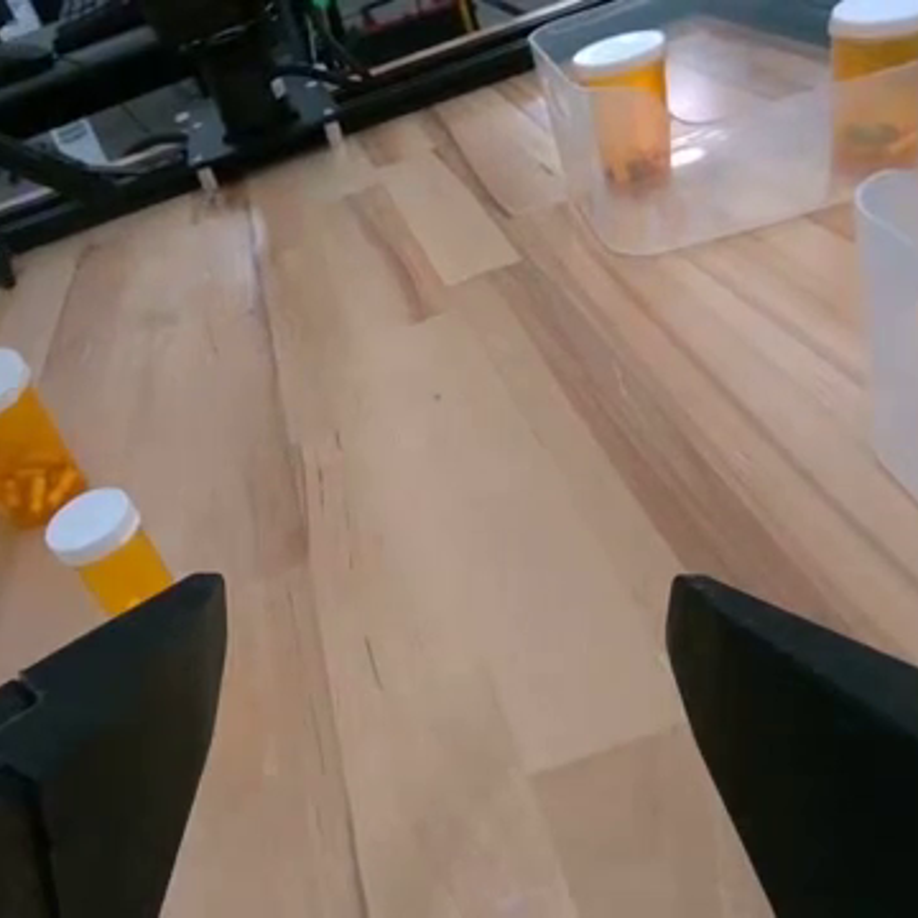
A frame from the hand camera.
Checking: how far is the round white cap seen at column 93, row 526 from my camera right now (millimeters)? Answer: Approximately 240 millimeters.
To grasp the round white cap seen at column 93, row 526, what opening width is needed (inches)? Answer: Just about 1 inch.
